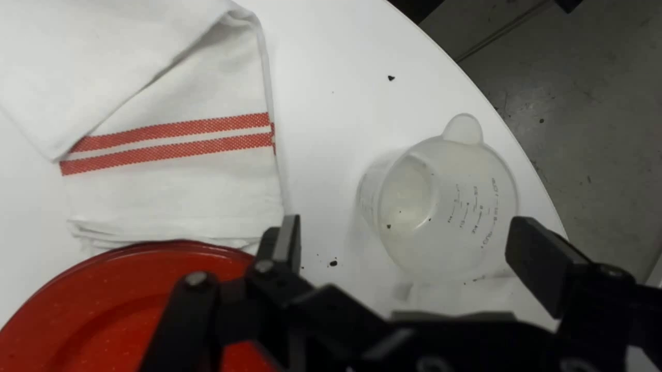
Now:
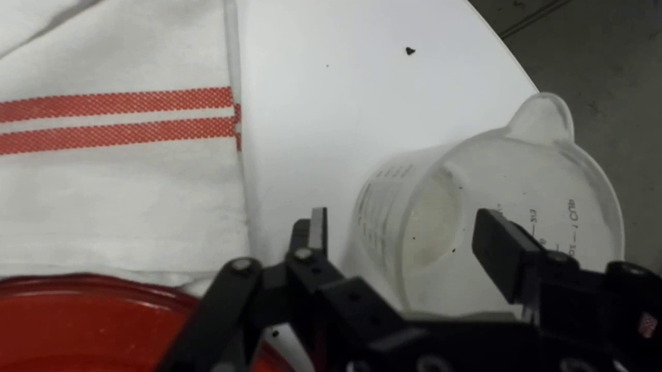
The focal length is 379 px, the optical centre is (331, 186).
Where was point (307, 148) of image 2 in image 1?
[322, 151]
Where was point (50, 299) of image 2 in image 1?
[161, 256]
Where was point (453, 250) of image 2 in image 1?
[429, 219]
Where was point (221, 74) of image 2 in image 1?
[261, 104]
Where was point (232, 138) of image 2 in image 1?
[270, 147]
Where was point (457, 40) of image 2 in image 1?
[425, 68]
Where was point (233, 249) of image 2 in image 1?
[274, 223]
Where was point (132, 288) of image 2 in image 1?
[211, 248]
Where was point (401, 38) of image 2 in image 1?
[384, 67]
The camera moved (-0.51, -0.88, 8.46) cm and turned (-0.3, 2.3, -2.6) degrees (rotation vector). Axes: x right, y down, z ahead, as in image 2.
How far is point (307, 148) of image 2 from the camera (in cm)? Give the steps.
In image 1: (322, 151)
Lens distortion: small
With the camera's turn undone = (322, 151) rotated by (0.3, -2.3, 2.6) degrees = (308, 148)
Parallax in x = 308 − 307 = 1 px, too small to triangulate
Estimated depth ≈ 19.9 cm
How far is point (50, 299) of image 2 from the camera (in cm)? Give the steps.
In image 1: (161, 256)
Lens distortion: small
With the camera's turn undone = (161, 256) rotated by (0.3, -2.3, 2.6) degrees = (140, 247)
Parallax in x = 140 − 50 = 90 px
Pixels from centre = 140 − 331 = -191 px
Depth = (focal length × move right − pixels from centre × move ahead) ÷ parallax = (379 × (-0.51) − (-191) × 8.46) ÷ 90 = (-193.29 − (-1615.86)) ÷ 90 = 1422.57 ÷ 90 = 15.8 cm
